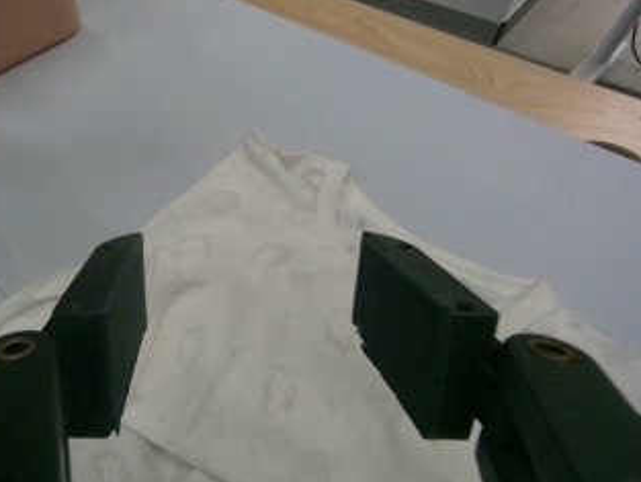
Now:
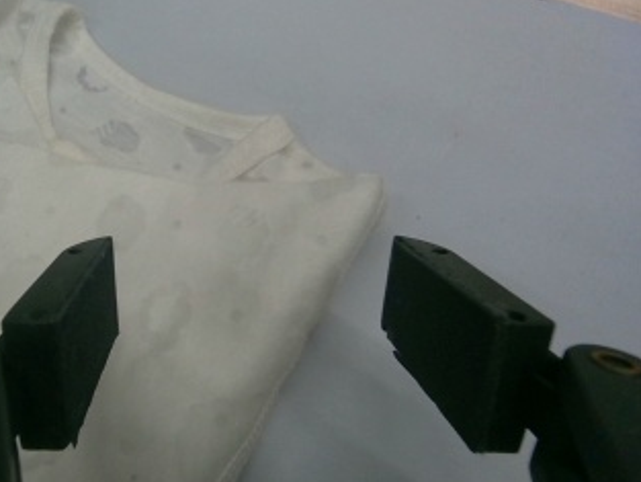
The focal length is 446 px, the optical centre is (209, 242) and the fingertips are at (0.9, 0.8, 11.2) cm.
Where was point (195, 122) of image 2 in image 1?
[467, 274]
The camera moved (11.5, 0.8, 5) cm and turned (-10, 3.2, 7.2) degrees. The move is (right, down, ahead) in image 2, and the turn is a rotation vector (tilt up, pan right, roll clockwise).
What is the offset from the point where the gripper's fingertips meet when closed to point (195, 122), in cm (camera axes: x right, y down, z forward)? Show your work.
In image 1: (467, 274)
Lens distortion: small
Without the rotation = (467, 274) rotated by (10, -3.2, -7.2) degrees = (434, 166)
Disparity in x = 434 − 195 = 239 px
Pixels from centre = 434 − 209 = 225 px
Depth = (focal length × move right − pixels from centre × move ahead) / disparity = (446 × 11.5 − 225 × 5) / 239 = (5129 − 1125) / 239 = 4004 / 239 = 16.8 cm
Right of the camera = (x − centre x) × depth / focal length = (195 − 209) × 16.8 / 446 = -0.5 cm
Down from the camera = (y − centre y) × depth / focal length = (122 − 242) × 16.8 / 446 = -4.5 cm
Offset = (right, down, depth) − fingertips = (-0.5, -4.5, 16.8) − (0.9, 0.8, 11.2) = (-1.4, -5.3, 5.6) cm
Would closing now pinch that exact spot? no
